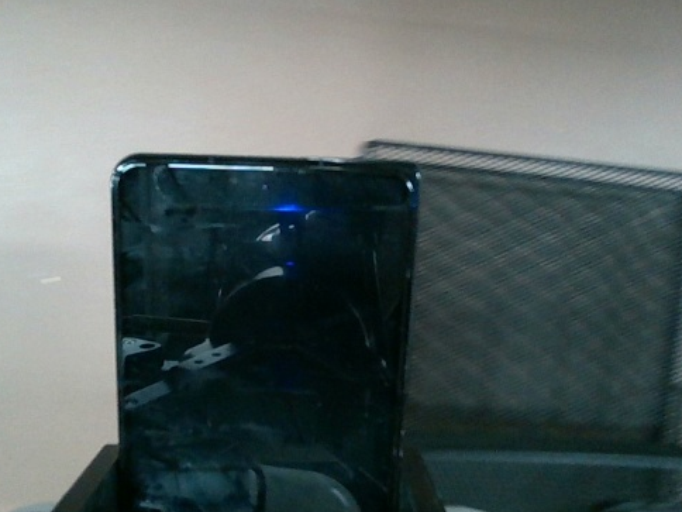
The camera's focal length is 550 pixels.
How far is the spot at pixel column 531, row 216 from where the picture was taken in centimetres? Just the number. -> 37.6
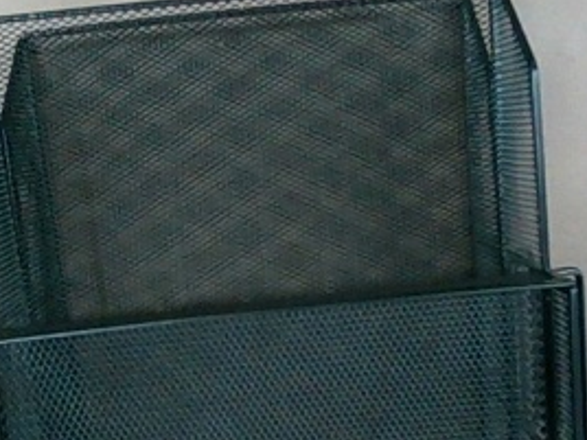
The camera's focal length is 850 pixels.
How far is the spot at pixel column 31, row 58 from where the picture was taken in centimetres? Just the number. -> 45.9
